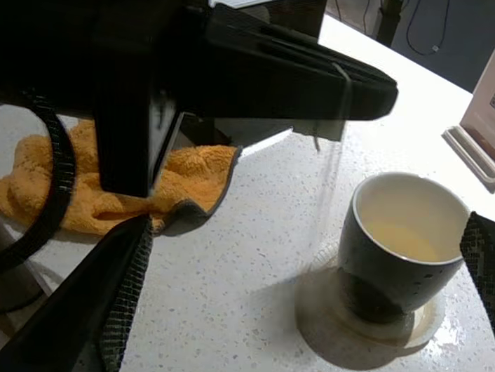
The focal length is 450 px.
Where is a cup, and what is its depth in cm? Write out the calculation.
Location: (407, 215)
Edge pixels: (391, 322), (411, 174)
Span in the image = √((411 - 391)² + (322 - 174)²) = 149 px
Physical span ≈ 11.6 cm
Distance = focal length · physical span / span in the image = 450 · 11.6 / 149 = 35.0 cm
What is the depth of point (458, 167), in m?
0.520
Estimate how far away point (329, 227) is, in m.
0.438
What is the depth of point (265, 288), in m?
0.386
